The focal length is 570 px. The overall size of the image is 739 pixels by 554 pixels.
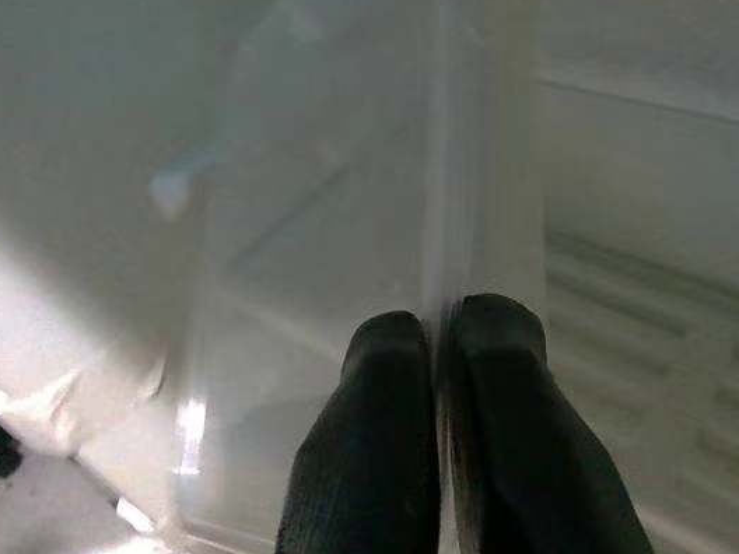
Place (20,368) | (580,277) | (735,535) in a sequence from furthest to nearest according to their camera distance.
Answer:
(580,277)
(735,535)
(20,368)

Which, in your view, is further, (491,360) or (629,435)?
(629,435)

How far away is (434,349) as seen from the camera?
8.4 cm

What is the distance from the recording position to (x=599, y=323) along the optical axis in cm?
36.9

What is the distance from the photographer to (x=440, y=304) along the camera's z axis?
0.316 ft

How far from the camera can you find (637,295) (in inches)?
14.89

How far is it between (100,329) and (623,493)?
18.3cm

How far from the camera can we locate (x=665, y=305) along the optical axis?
1.212 ft

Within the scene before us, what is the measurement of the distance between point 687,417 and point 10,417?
328 millimetres

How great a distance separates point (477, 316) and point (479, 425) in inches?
0.80

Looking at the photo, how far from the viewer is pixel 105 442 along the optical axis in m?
0.22

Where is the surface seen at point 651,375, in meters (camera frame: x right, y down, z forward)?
(0.173, 0.060, 0.337)

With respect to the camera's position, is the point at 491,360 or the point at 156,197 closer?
the point at 491,360

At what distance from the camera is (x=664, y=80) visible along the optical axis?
0.31 metres

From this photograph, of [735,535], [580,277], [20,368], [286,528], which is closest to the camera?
[286,528]

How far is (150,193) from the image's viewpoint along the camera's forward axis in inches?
7.58

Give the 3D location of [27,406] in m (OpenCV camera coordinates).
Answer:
(-0.113, 0.043, 0.190)

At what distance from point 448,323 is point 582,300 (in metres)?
0.32

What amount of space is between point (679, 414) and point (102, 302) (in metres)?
0.30

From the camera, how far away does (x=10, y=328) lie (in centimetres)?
17.6

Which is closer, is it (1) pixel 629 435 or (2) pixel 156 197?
(2) pixel 156 197

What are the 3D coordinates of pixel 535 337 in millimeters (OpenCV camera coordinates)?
(24, 9, 82)

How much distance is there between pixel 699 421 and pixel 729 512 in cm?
5.1
